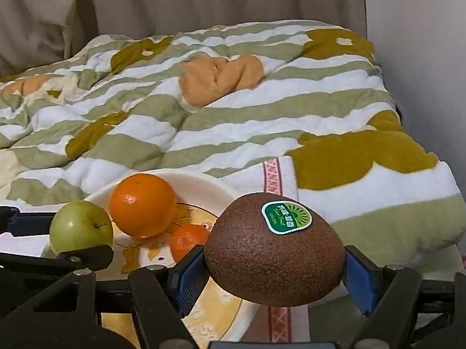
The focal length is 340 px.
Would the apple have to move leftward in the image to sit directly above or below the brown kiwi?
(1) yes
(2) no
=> 2
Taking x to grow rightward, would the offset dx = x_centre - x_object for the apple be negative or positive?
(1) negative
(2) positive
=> 2
